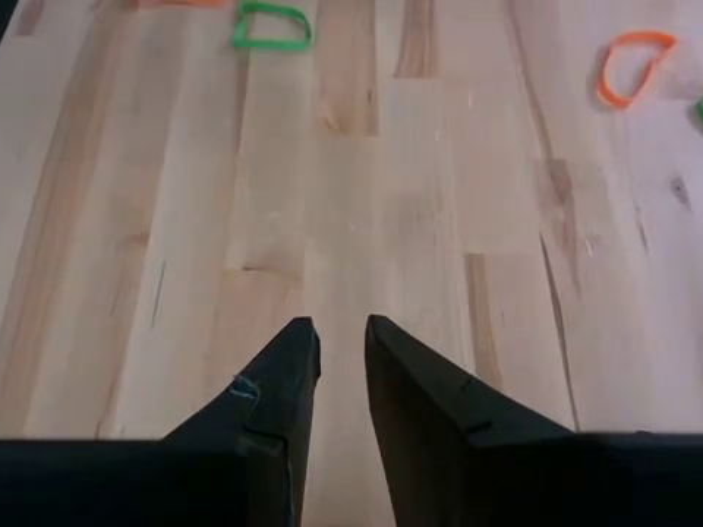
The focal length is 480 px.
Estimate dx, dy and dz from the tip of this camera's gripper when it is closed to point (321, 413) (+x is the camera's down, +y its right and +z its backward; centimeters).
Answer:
(5.5, -1.4, -12.0)

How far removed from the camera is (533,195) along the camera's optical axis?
28.6 cm

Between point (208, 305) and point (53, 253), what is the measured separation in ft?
0.32

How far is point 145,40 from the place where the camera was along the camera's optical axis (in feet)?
1.07

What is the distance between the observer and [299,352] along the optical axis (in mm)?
85

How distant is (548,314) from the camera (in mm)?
257

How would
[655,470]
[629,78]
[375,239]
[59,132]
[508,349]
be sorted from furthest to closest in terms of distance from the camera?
[629,78], [59,132], [375,239], [508,349], [655,470]

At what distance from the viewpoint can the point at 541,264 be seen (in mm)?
268

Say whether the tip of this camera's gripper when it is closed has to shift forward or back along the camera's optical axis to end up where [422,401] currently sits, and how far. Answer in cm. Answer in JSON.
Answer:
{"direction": "back", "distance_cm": 3.7}

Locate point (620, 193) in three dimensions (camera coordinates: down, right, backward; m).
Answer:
(-0.040, 0.153, -0.289)

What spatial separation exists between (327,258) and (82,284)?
136 mm

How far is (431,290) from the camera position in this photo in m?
0.26

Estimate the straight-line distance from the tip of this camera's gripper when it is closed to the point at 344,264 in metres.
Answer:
0.15

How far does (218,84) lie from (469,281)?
0.21 metres

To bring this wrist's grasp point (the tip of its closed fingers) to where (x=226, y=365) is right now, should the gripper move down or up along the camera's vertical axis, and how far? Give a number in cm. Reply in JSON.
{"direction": "down", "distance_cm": 3.4}

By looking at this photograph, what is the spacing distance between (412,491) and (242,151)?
249 mm

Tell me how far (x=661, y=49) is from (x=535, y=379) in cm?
25.2

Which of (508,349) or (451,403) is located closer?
(451,403)

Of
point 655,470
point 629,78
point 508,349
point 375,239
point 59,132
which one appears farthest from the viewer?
point 629,78

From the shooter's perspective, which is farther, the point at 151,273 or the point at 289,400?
the point at 151,273

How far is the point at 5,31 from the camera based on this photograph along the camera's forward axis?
0.33 metres

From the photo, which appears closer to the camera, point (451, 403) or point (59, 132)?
point (451, 403)

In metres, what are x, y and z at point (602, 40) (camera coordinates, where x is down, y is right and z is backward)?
(-0.153, 0.170, -0.340)

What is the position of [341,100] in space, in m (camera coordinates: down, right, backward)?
(-0.106, -0.007, -0.310)

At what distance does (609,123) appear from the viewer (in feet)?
1.02

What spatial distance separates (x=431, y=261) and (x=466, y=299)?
0.03 meters

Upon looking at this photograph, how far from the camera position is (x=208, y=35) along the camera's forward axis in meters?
0.33
